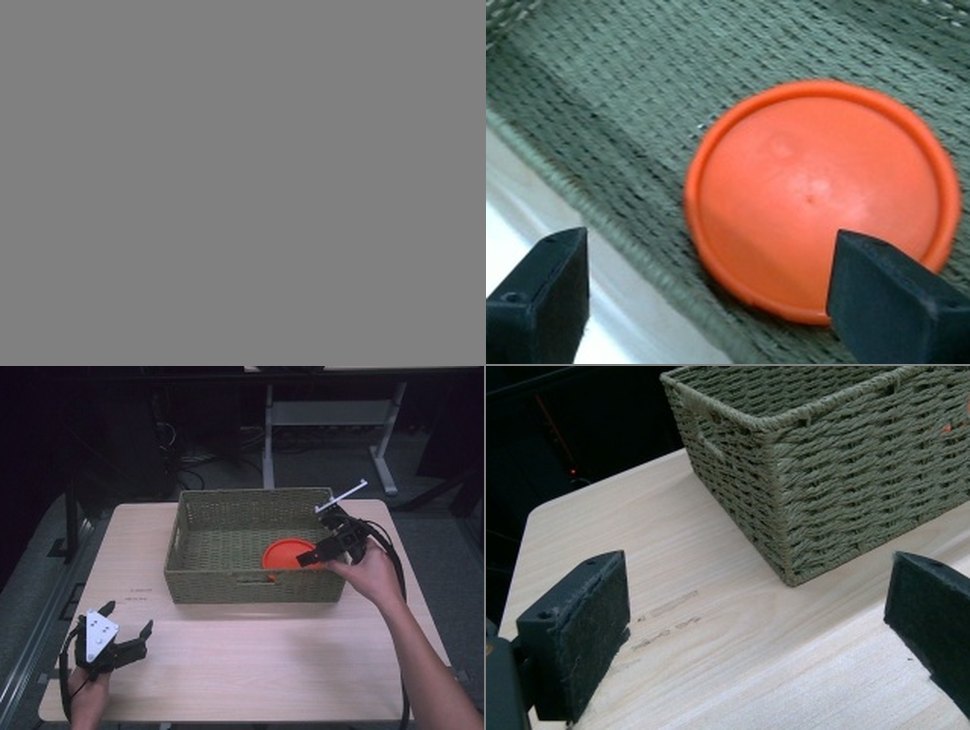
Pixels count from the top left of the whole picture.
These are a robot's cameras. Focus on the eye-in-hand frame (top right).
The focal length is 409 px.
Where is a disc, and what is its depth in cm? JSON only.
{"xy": [820, 192], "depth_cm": 23.7}
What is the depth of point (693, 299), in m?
0.133
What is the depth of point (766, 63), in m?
0.288
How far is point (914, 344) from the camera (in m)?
0.070
